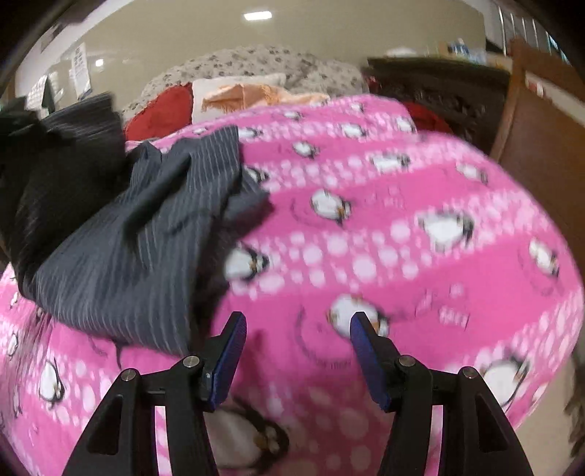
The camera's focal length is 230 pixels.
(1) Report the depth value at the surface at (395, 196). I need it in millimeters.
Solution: 218
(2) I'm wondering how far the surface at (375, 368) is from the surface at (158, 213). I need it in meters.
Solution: 0.225
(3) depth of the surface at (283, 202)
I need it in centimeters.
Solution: 24.2
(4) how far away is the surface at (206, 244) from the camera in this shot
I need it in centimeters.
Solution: 17.7
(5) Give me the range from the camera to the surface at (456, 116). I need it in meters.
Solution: 0.480
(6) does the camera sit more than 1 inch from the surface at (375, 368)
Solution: Yes.
